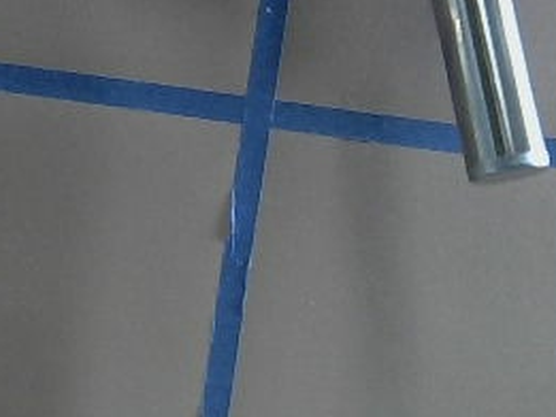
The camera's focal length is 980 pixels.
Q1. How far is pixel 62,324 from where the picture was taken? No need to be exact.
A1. Approximately 34 cm

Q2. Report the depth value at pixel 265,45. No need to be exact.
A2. Approximately 35 cm

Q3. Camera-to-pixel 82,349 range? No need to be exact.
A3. Approximately 35 cm

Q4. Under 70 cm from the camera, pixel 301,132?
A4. Yes

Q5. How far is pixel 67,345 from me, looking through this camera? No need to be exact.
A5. Approximately 35 cm

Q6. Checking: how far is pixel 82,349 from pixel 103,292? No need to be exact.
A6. Approximately 2 cm

